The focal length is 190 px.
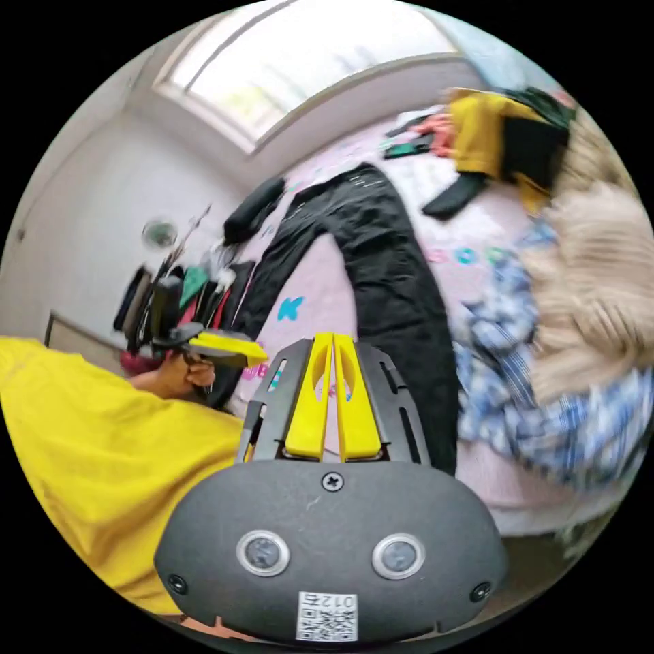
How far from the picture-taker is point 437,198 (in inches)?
17.06

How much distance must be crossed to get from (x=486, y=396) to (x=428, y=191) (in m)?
0.628

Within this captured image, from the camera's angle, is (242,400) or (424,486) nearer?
(424,486)

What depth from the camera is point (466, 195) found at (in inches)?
14.70

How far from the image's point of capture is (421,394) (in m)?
0.273

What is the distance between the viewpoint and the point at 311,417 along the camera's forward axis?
6.8 cm

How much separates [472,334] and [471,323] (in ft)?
0.067

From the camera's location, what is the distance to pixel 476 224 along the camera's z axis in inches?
13.87

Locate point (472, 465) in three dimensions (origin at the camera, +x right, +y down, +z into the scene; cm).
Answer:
(22.6, 20.7, 20.4)

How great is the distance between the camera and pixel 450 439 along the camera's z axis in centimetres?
23.4

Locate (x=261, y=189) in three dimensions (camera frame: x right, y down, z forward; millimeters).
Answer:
(-550, -1195, 1271)

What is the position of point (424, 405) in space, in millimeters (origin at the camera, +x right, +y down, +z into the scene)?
(150, 111, 263)

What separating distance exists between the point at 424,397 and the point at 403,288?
23.7cm

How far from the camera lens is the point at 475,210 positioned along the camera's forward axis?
0.361 metres

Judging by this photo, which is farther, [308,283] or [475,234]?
[308,283]

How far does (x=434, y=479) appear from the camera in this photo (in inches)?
1.62

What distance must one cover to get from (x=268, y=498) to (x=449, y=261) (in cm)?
49.2

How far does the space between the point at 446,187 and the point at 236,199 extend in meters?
2.972

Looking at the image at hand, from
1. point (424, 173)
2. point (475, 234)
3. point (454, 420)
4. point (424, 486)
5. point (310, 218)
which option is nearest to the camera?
point (424, 486)

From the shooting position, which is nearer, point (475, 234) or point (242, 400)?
point (475, 234)

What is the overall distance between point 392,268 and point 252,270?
0.789 m

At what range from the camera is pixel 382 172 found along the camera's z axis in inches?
26.31

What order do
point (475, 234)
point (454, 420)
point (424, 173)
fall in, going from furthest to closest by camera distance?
point (424, 173) > point (475, 234) > point (454, 420)
